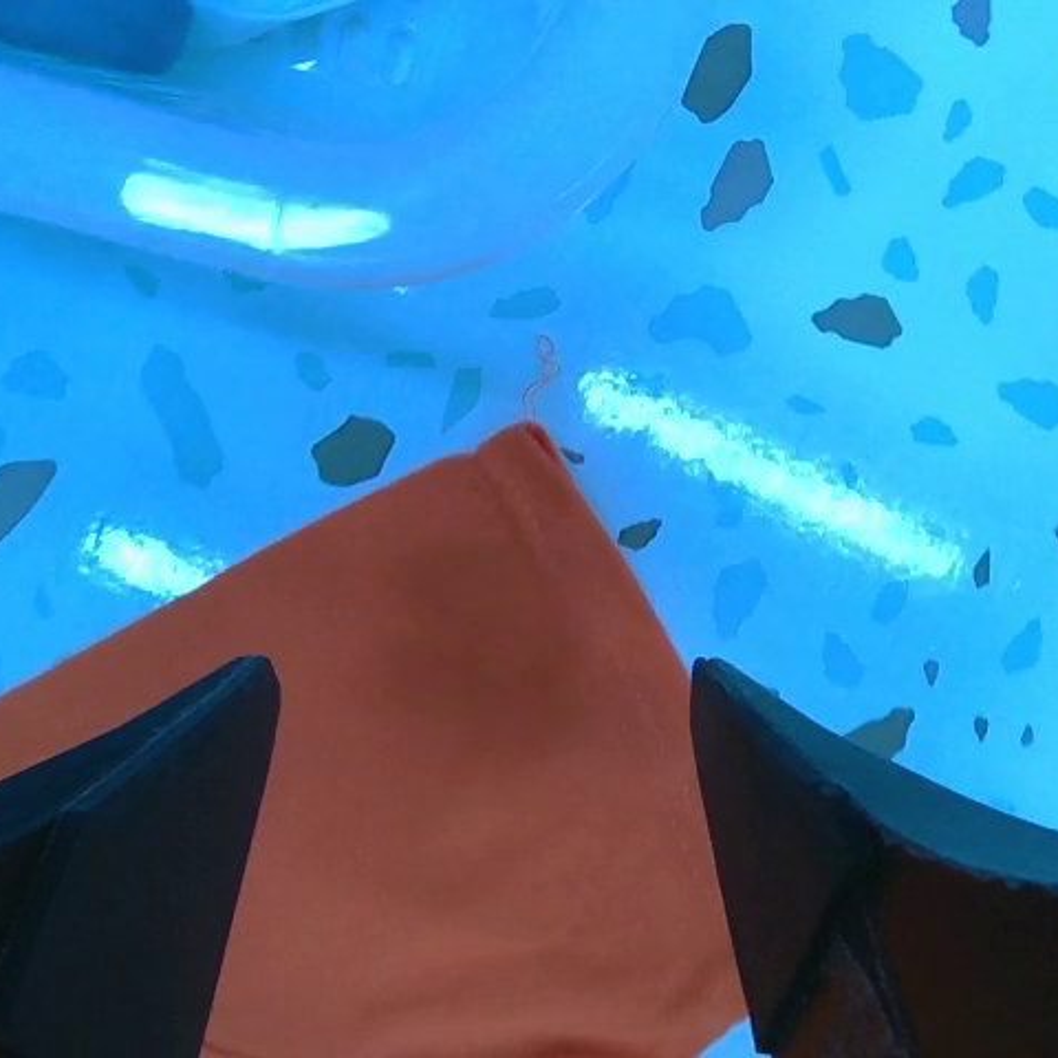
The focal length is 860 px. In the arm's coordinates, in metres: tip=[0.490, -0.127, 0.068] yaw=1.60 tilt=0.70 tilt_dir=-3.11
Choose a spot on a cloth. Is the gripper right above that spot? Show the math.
Cloth: at (481, 871)
Going straight down, the gripper lands at: (490, 611)
Gap right in the picture ≈ -0.003 m
Gap up in the picture ≈ -0.066 m
Picture right, in the arm's axes = (cos(yaw), sin(yaw)) = (cos(1.60), sin(1.60)) = (-0.029, 1.000)
Picture up, in the arm's axes = (-sin(yaw), cos(yaw)) = (-1.000, -0.029)
Move = gap right × picture right + gap up × picture up = -0.003 × (-0.029, 1.000) + (-0.066) × (-1.000, -0.029) = (0.066, -0.001) m
New position = tip + move = (0.490, -0.127) + (0.066, -0.001) = (0.556, -0.128) m
Distance to move = √(0.066² + (-0.001)²) = 0.066 m
Lined up (within 0.02 m)? 0.066 ≥ 0.02, so no
